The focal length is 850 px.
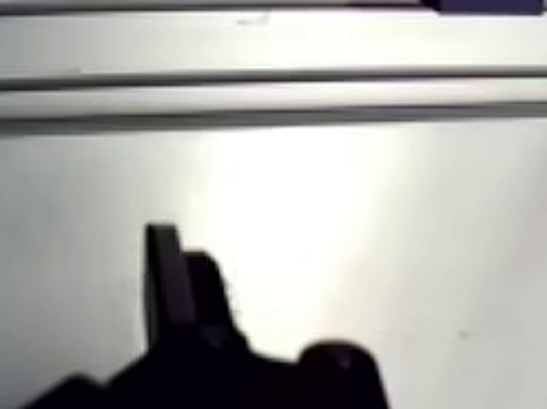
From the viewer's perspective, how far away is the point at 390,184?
1.976 ft

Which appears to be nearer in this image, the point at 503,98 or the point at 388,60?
the point at 388,60

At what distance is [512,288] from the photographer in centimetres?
68.2

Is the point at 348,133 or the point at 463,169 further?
the point at 463,169

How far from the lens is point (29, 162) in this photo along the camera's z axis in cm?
52.4

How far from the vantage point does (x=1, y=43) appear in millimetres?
496

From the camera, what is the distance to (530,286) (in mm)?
686

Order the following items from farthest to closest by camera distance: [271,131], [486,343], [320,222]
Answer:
[486,343]
[320,222]
[271,131]

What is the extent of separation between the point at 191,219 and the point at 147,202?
0.113 feet

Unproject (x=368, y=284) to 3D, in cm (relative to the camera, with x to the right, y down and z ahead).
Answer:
(7.3, 6.0, 64.1)

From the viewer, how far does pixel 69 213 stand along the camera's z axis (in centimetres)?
54.9

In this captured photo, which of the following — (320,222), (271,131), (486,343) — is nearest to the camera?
(271,131)

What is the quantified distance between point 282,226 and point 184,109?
111 millimetres

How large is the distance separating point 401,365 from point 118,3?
377 millimetres

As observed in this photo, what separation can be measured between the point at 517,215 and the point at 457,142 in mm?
91

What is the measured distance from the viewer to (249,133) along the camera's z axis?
554 millimetres

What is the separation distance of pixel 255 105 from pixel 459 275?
22.5 cm

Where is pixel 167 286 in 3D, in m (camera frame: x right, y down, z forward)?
(-0.018, 0.014, 0.143)

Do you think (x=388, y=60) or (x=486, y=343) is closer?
(x=388, y=60)

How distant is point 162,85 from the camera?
1.763ft

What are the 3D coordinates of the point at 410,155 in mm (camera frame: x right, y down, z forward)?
(97, -33, 595)

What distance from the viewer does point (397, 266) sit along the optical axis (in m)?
0.64

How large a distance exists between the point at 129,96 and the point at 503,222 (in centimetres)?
30.6
